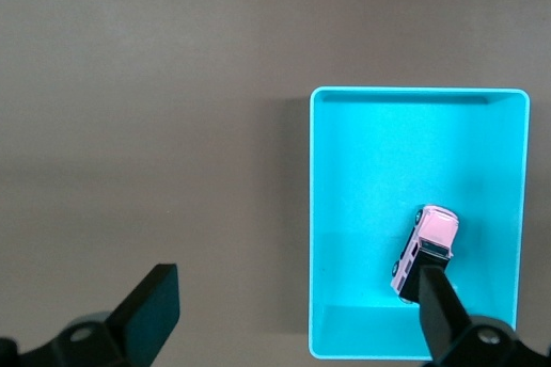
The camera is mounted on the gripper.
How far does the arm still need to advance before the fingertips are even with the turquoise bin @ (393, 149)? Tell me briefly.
39.7 centimeters ahead.
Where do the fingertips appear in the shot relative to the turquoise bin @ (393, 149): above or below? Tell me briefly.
In the shot, the fingertips are below the turquoise bin @ (393, 149).
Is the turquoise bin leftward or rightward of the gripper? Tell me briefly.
Confirmed: right.
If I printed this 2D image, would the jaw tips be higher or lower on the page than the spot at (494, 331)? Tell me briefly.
The jaw tips are higher in the 2D image.
